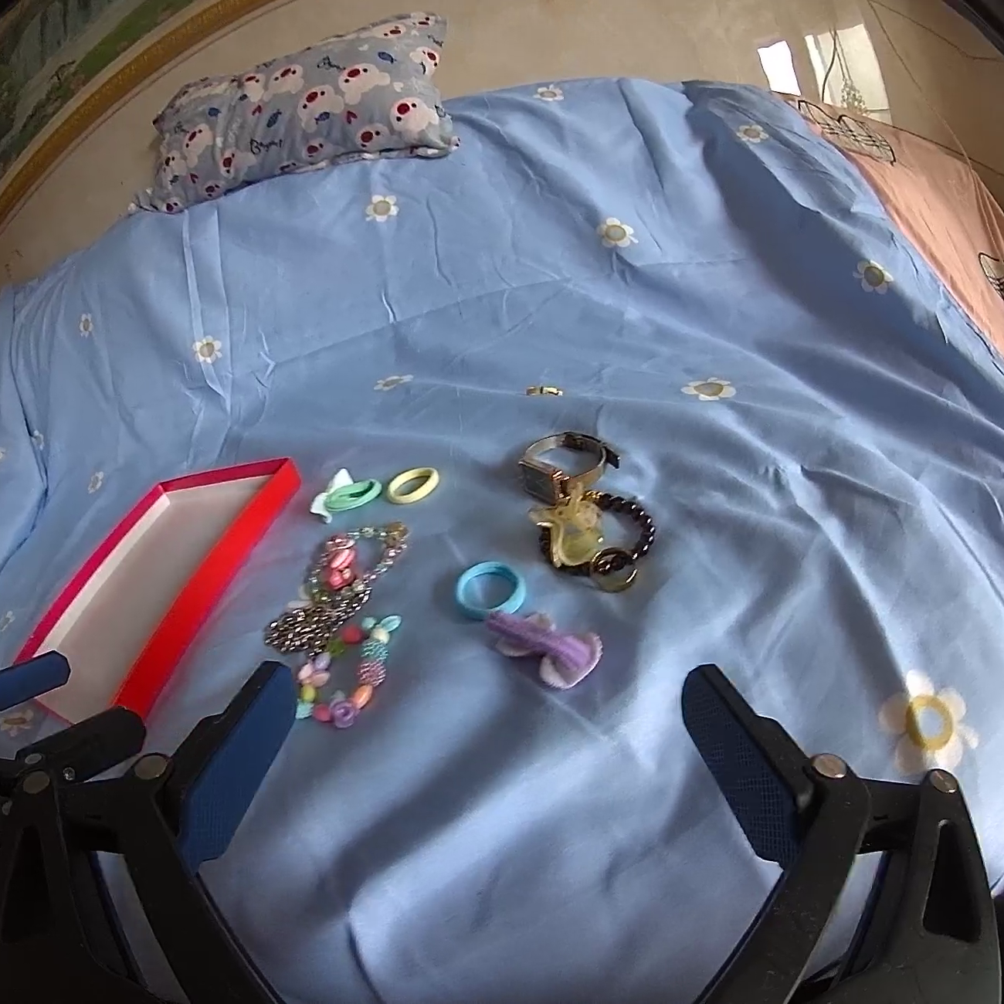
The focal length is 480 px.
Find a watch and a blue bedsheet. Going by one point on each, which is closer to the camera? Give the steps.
Watch: at (547, 483), depth: about 28.4 cm
Blue bedsheet: at (869, 507), depth: about 19.9 cm
Comparison: 19.9 < 28.4
Closer to the camera: blue bedsheet
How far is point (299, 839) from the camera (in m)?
0.14
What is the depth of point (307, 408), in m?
0.53
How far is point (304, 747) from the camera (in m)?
0.18
